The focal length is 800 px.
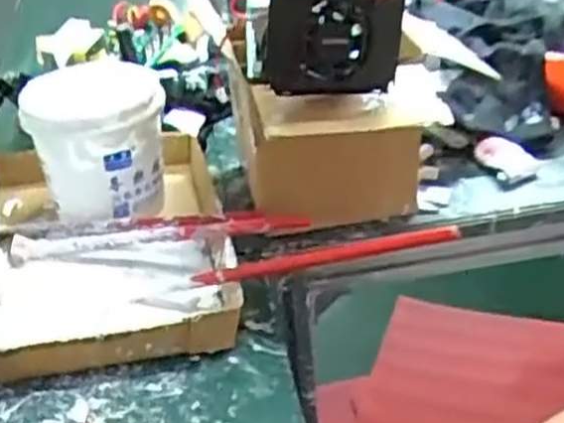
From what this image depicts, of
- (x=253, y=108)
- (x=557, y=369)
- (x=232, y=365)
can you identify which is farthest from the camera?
(x=557, y=369)

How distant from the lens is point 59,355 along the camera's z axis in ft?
1.841

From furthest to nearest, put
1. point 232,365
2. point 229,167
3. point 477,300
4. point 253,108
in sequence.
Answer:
point 477,300 → point 229,167 → point 253,108 → point 232,365

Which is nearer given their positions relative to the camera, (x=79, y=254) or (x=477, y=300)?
(x=79, y=254)

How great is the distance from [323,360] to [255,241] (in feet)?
2.924

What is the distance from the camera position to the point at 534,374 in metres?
1.129

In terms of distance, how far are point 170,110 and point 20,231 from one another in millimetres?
228

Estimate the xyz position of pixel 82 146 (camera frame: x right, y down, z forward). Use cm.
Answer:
(-17.1, -5.6, 68.0)

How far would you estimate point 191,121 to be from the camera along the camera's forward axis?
0.900 metres

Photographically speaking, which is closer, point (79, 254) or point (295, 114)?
point (295, 114)

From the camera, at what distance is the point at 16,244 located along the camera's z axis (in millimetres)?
708

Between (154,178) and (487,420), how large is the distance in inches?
24.22

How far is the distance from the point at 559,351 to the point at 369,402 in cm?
29.0

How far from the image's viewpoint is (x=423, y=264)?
735 millimetres

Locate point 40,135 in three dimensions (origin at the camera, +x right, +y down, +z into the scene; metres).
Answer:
(-0.211, -0.066, 0.692)

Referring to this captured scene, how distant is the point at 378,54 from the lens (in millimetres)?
578

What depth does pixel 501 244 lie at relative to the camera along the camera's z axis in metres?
0.727

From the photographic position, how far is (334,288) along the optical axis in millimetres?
730

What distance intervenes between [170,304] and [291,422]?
16.5 centimetres

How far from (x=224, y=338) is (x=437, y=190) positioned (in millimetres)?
264

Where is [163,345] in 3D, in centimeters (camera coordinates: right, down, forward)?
(-8.7, 9.8, 57.3)

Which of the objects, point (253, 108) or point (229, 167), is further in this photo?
point (229, 167)

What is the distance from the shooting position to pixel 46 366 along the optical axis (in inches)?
22.26
